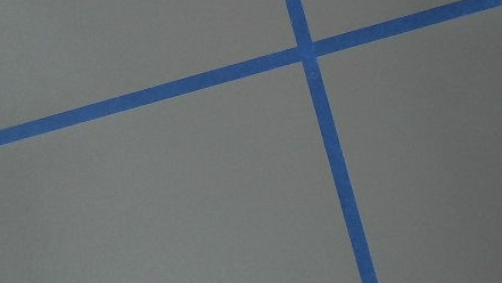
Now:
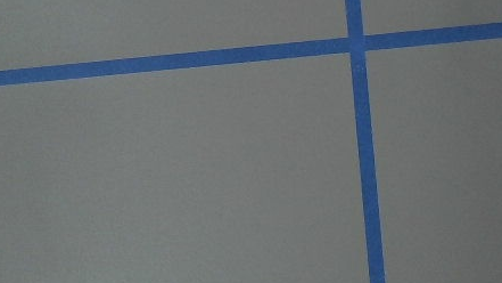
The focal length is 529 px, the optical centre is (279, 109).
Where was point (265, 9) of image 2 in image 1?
[211, 33]
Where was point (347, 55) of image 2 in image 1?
[300, 64]
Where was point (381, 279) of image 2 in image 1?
[373, 277]
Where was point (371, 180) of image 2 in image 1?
[345, 183]
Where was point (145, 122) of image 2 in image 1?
[114, 165]
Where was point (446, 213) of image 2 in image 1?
[425, 202]
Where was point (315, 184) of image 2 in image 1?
[291, 196]
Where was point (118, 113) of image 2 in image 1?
[87, 161]
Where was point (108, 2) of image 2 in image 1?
[57, 54]
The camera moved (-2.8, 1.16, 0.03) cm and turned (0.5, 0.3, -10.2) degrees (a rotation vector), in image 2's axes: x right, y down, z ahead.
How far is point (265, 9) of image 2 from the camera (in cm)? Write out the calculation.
In image 1: (211, 33)
Lens distortion: small
Corrected for the turn = (211, 33) rotated by (-0.5, -0.3, 10.2) degrees = (222, 27)
Disparity in x = 222 - 265 = -43 px
Pixels from centre = 222 - 279 = -57 px
Depth = (focal length * move right - pixels from centre * move ahead) / disparity = (529 * (-2.8) - (-57) * 0.03) / (-43) = (-1481.2 - (-1.71)) / (-43) = -1479.49 / (-43) = 34.4 cm
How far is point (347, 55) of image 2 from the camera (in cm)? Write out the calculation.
In image 1: (300, 64)
Lens distortion: small
Corrected for the turn = (300, 64) rotated by (-0.5, -0.3, 10.2) degrees = (304, 73)
Disparity in x = 304 - 347 = -43 px
Pixels from centre = 304 - 279 = 25 px
Depth = (focal length * move right - pixels from centre * move ahead) / disparity = (529 * (-2.8) - 25 * 0.03) / (-43) = (-1481.2 - 0.75) / (-43) = -1481.95 / (-43) = 34.5 cm
